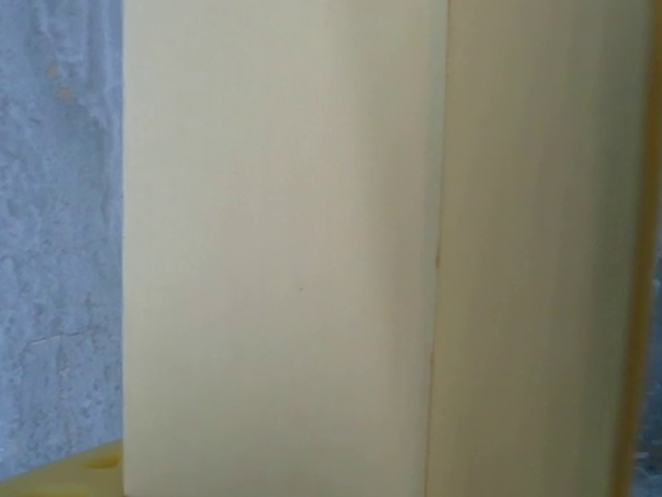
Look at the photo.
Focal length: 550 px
Measure how far the pale box at [280, 266] is from the gripper's fingertips.
[1] 0.104 meters
[2] 0.010 meters
[3] 0.022 meters
[4] 0.048 meters
Answer: 4
